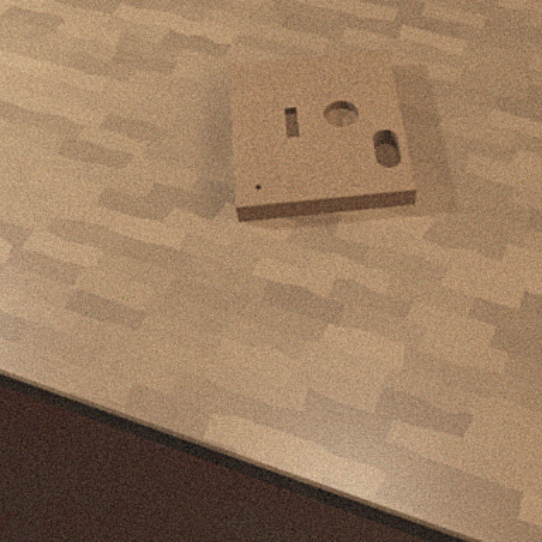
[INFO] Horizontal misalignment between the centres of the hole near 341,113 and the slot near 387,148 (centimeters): 4.4
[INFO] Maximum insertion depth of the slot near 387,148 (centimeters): 1.5
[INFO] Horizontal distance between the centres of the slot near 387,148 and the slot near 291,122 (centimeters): 6.9
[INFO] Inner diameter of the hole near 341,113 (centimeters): 2.4
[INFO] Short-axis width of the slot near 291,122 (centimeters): 0.9
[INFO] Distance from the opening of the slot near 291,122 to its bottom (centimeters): 0.7
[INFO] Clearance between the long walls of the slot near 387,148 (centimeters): 1.7
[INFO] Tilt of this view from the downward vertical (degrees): 33
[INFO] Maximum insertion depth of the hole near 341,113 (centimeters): 0.8
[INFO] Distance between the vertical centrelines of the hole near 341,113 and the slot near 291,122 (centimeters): 3.5
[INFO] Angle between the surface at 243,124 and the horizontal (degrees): 0
